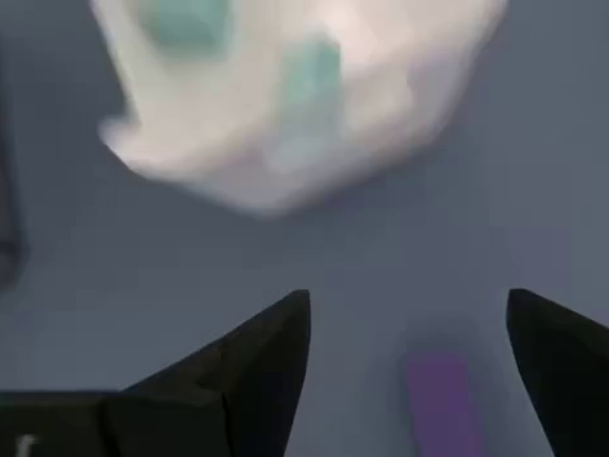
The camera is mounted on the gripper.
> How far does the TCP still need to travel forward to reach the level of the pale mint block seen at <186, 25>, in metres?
approx. 0.129 m
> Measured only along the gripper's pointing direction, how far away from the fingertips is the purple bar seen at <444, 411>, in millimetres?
approx. 28 mm
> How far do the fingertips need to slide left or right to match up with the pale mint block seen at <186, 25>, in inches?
left 3.9 in
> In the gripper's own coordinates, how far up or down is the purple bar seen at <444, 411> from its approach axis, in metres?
down 0.062 m
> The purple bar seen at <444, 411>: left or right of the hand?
right
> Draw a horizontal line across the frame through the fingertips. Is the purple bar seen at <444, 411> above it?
no
